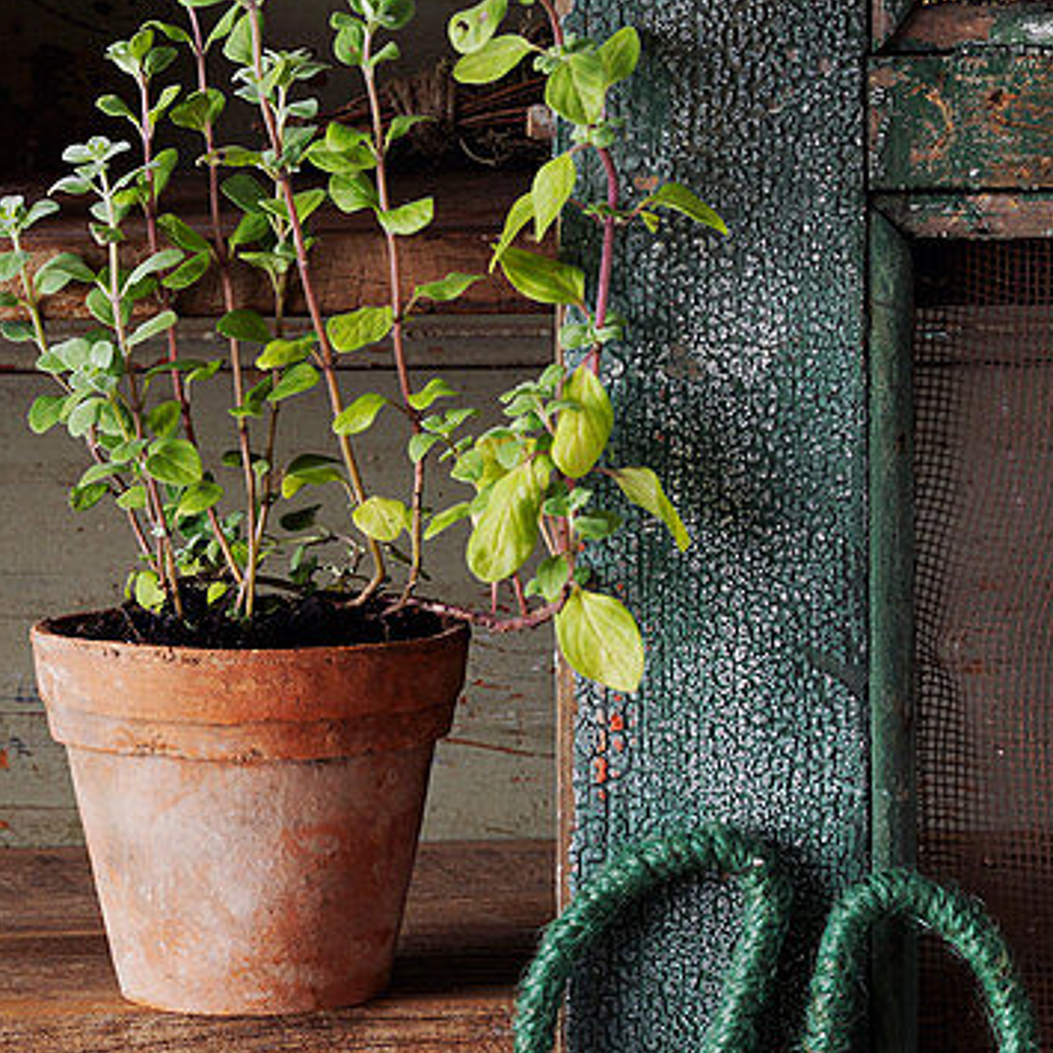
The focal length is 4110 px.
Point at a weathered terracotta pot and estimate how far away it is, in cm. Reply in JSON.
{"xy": [253, 805], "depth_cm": 98.7}
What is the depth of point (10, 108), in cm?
118.9
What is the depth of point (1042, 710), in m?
0.97
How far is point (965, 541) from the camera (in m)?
0.97
